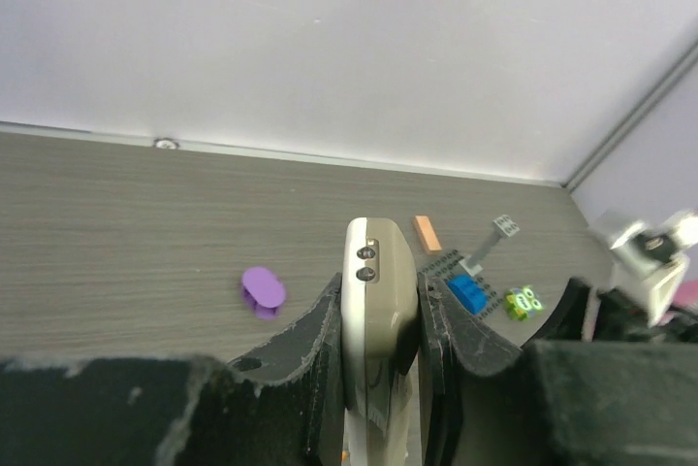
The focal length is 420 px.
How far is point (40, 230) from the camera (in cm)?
49.7
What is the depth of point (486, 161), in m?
0.93
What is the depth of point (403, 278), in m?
0.12
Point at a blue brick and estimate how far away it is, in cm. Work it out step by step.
Pixel: (467, 291)
Endpoints: (455, 277), (482, 309)
Apparent span = √((482 - 455)² + (309 - 277)²) = 42 px
True span ≈ 6.2 cm
Distance from the camera = focal length × true span / apparent span = 420 × 6.2 / 42 = 62.0 cm
